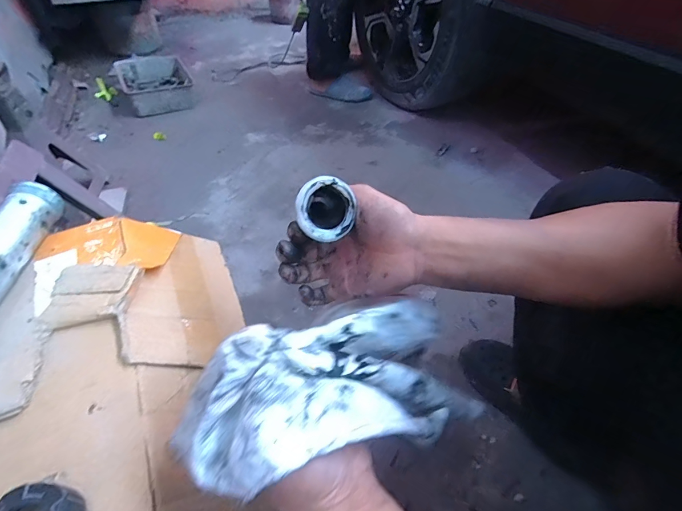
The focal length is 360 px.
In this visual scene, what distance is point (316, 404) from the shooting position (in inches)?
9.15

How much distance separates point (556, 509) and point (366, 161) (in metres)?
0.999

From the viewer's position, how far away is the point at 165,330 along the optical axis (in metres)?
0.395

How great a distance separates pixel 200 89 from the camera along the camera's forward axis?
1.453 m

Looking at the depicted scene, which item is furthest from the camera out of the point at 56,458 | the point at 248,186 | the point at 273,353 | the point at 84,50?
the point at 84,50

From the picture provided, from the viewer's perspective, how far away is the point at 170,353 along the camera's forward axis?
1.238 ft

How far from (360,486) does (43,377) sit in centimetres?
31.6

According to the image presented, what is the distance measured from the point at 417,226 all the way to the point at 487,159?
109.5 centimetres

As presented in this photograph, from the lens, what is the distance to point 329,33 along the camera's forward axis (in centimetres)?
137.9

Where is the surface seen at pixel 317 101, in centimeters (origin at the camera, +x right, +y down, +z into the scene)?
(-9.8, -63.3, 148.8)

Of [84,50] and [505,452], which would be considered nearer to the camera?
[505,452]

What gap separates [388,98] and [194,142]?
77.8 centimetres

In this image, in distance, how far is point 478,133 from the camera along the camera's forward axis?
52.62 inches

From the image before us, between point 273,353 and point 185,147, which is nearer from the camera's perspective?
point 273,353

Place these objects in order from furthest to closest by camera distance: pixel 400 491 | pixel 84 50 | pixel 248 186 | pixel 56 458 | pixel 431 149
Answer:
pixel 84 50 > pixel 431 149 > pixel 248 186 > pixel 400 491 > pixel 56 458

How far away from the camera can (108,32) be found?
1.725 meters

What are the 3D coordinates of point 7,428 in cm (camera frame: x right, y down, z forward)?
(-28.7, 14.9, 31.4)

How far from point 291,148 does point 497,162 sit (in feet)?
2.362

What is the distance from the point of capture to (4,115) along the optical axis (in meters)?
0.834

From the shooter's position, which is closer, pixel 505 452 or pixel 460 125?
pixel 505 452

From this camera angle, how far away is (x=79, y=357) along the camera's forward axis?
357 millimetres

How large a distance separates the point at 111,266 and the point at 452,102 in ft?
4.132

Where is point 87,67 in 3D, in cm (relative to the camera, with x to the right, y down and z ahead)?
(-119.6, -88.9, 171.2)
